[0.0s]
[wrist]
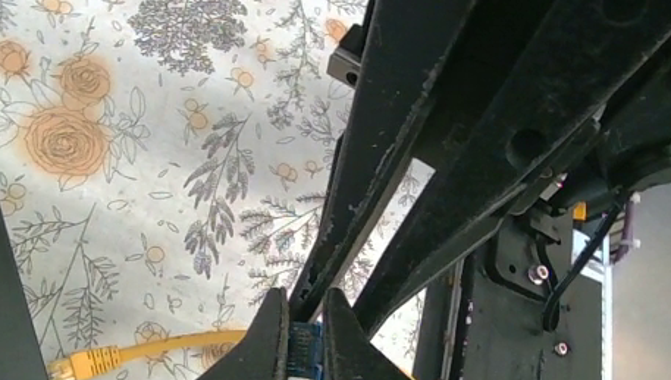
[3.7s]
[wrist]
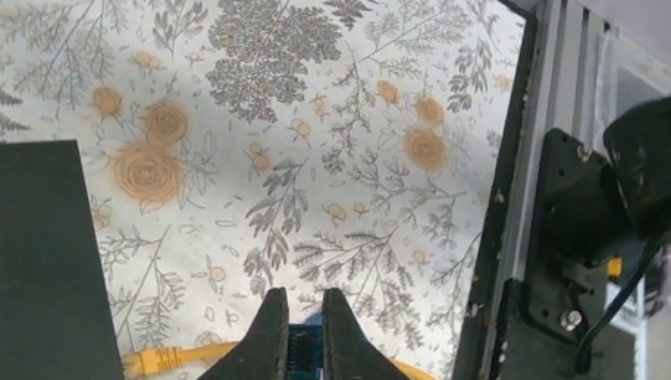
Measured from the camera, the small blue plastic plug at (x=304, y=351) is 118 mm away.
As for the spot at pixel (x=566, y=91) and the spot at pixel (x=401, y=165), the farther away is the spot at pixel (x=566, y=91).
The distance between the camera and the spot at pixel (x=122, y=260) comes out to 357 mm.
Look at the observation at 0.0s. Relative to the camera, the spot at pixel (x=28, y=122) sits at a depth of 331 mm.
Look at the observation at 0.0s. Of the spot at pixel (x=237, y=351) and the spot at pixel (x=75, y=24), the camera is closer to the spot at pixel (x=237, y=351).
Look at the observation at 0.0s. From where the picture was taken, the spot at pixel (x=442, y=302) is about 416 mm away.
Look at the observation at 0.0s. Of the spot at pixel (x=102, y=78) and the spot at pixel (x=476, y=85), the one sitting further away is the spot at pixel (x=102, y=78).
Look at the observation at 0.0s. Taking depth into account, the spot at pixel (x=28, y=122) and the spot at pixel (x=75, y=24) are 71 mm apart.
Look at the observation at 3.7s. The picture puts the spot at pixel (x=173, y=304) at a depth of 358 mm.
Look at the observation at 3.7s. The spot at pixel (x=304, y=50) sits 499 mm from the camera.
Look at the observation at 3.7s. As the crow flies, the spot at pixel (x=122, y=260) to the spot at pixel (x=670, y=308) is 449 mm.
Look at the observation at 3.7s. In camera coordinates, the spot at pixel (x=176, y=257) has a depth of 373 mm.
